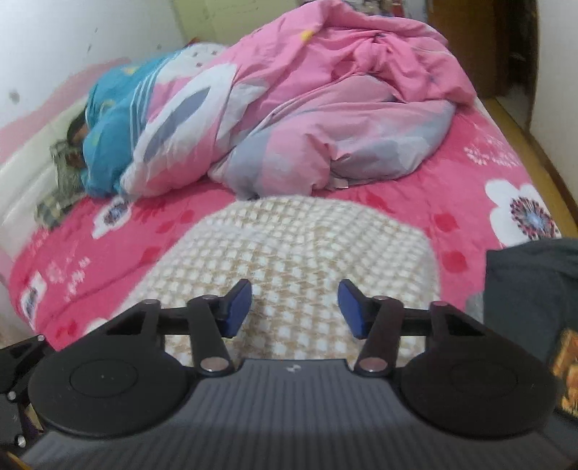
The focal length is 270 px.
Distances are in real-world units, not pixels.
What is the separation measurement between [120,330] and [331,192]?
512mm

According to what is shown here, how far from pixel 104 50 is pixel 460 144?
205.4 centimetres

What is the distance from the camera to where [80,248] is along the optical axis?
0.669m

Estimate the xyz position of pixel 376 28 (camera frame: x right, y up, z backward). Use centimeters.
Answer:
(26.2, 61.0, -65.3)

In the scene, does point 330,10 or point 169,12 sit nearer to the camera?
point 330,10

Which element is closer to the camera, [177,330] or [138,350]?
[138,350]

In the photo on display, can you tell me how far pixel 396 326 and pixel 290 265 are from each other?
0.435 ft

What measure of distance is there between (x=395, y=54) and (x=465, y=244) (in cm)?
57.5

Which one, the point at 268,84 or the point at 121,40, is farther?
the point at 121,40

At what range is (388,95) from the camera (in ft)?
2.177

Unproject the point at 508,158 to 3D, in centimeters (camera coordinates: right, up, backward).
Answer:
(56.5, 17.1, -52.6)

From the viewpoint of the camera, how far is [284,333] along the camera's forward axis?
0.166 metres

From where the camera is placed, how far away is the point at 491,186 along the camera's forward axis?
47.0 centimetres

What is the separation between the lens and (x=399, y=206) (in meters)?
0.489

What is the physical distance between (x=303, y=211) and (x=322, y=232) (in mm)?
37

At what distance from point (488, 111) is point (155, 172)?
2247 mm

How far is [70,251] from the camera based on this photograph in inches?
26.62

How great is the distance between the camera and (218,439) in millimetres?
33

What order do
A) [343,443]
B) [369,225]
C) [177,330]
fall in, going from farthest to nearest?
1. [369,225]
2. [177,330]
3. [343,443]

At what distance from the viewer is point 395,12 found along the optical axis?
1366 mm

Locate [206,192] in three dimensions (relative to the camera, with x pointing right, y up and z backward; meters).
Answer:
(-0.220, 0.080, -0.669)

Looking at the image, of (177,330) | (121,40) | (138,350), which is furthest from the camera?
(121,40)

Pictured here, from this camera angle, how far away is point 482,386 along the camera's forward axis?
4.0 cm
